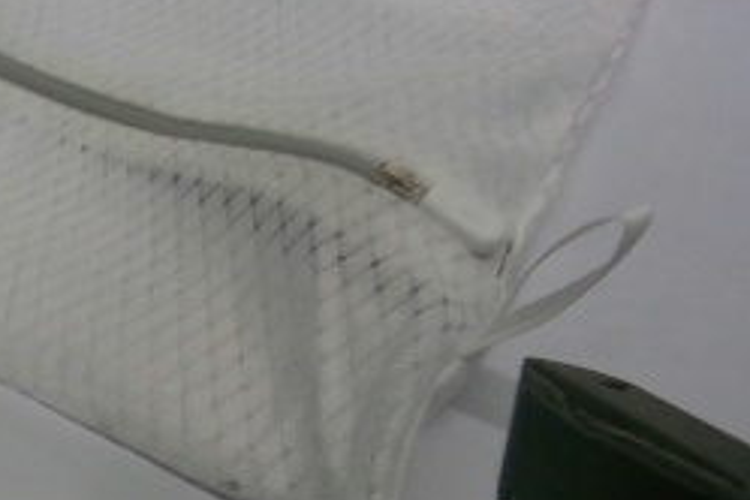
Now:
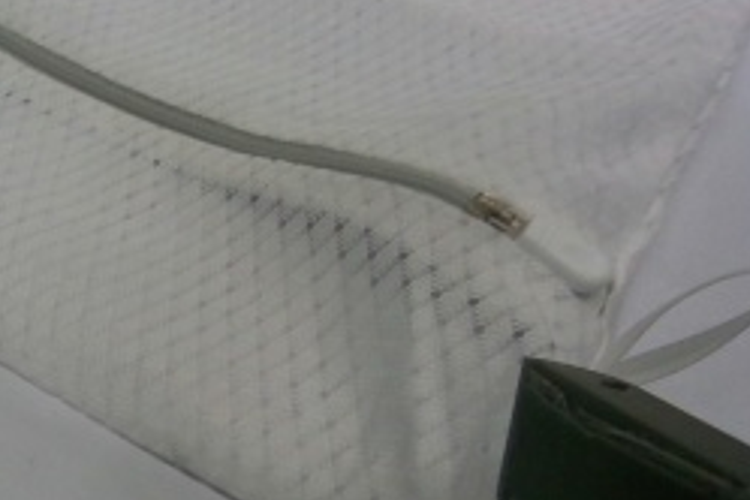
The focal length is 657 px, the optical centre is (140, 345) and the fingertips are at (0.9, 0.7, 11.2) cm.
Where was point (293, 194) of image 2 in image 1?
[212, 172]
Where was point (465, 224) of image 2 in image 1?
[369, 192]
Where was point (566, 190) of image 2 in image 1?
[468, 158]
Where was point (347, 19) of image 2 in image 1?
[269, 7]
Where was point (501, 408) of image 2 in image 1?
[397, 358]
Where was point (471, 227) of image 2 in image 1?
[375, 195]
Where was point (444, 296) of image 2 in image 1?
[348, 260]
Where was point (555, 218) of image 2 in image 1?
[456, 184]
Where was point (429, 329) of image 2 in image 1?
[334, 291]
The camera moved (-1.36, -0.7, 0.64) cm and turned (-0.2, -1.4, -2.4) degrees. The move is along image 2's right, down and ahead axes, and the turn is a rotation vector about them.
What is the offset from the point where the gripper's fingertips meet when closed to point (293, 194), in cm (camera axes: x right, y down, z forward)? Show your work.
In image 1: (212, 172)
Lens distortion: small
Corrected for the turn = (212, 172) rotated by (0.2, 1.4, 2.4) degrees = (236, 173)
Parallax in x = 236 - 293 = -57 px
Pixels from centre = 236 - 140 = 96 px
Depth = (focal length · move right - pixels from centre · move ahead) / parallax = (657 · (-1.36) - 96 · 0.64) / (-57) = (-893.52 - 61.44) / (-57) = -954.96 / (-57) = 16.8 cm
Right of the camera = (x - centre x) · depth / focal length = (293 - 140) · 16.8 / 657 = 3.9 cm
Down from the camera = (y - centre y) · depth / focal length = (194 - 345) · 16.8 / 657 = -3.9 cm
From the fingertips = (right, down, depth) - fingertips = (3.9, -3.9, 16.8) - (0.9, 0.7, 11.2) = (3.0, -4.6, 5.6) cm
If I closed now, would that point be between the fingertips? no
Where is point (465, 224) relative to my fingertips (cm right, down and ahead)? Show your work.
In image 1: (369, 192)
Lens distortion: small
Corrected for the turn = (369, 192) rotated by (0.2, 1.4, 2.4) degrees = (394, 198)
Parallax in x = 394 - 465 = -71 px
Pixels from centre = 394 - 140 = 254 px
Depth = (focal length · move right - pixels from centre · move ahead) / parallax = (657 · (-1.36) - 254 · 0.64) / (-71) = (-893.52 - 162.56) / (-71) = -1056.08 / (-71) = 14.9 cm
Right of the camera = (x - centre x) · depth / focal length = (465 - 140) · 14.9 / 657 = 7.4 cm
Down from the camera = (y - centre y) · depth / focal length = (224 - 345) · 14.9 / 657 = -2.7 cm
From the fingertips = (right, down, depth) - fingertips = (7.4, -2.7, 14.9) - (0.9, 0.7, 11.2) = (6.5, -3.4, 3.7) cm
If I closed now, would that point be between the fingertips? no
